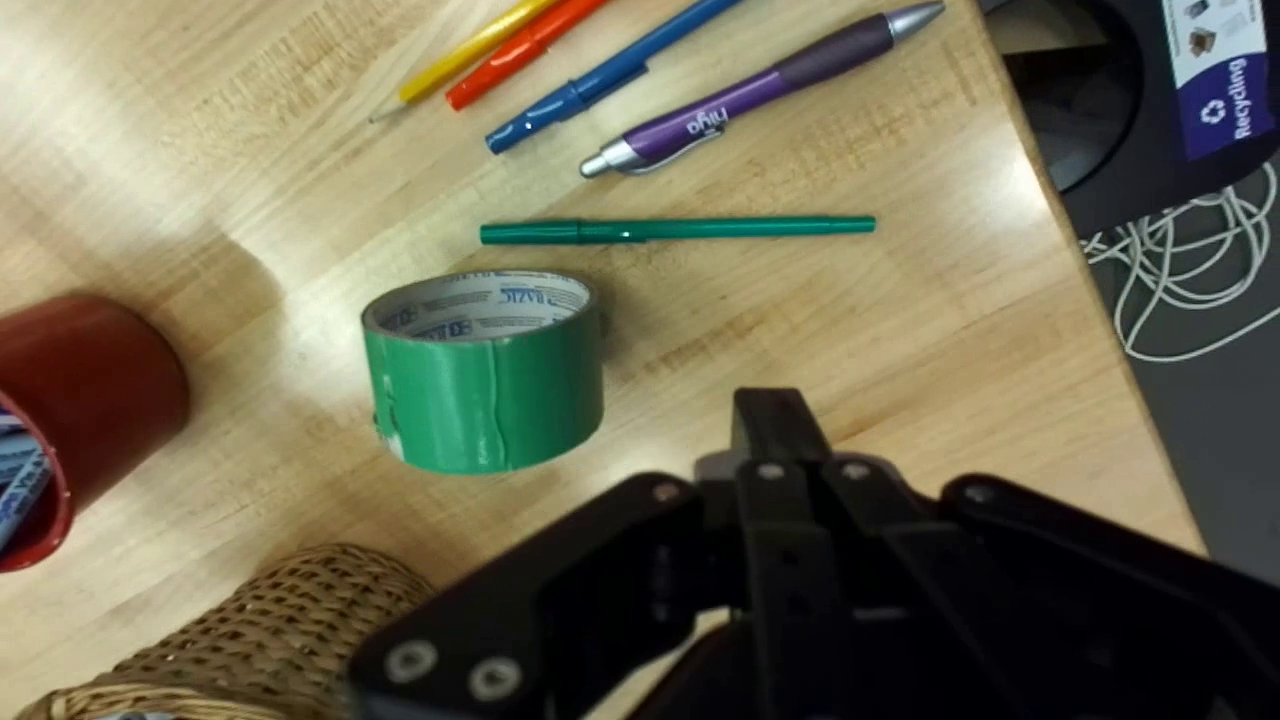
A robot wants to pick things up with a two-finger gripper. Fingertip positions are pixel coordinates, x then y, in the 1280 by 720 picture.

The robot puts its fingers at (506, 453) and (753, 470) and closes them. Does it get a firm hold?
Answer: No

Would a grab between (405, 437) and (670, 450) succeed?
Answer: No

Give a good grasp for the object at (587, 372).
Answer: [[363, 370], [619, 388]]

